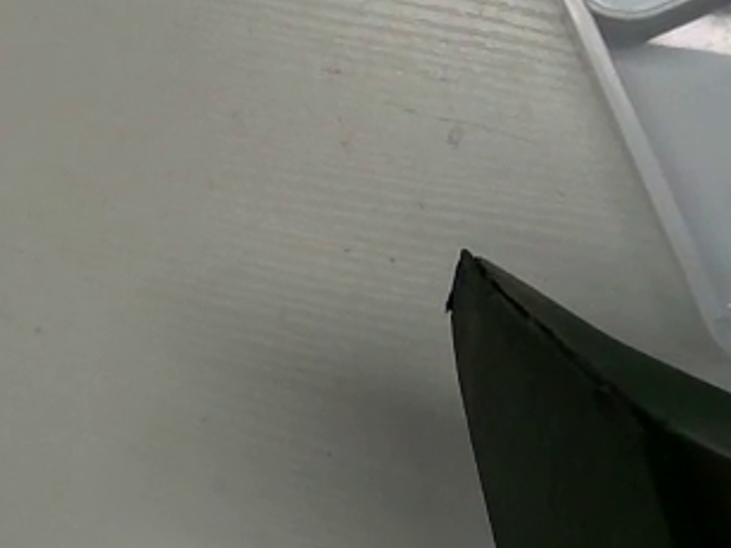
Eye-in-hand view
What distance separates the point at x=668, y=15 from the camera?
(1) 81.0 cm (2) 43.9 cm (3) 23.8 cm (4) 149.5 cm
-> (3) 23.8 cm
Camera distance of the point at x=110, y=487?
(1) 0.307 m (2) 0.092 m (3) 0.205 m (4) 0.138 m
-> (1) 0.307 m
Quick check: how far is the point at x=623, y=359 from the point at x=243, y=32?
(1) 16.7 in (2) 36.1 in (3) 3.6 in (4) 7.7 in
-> (4) 7.7 in
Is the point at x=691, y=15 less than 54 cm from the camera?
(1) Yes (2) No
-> (1) Yes
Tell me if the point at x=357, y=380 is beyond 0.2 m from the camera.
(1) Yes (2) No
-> (1) Yes
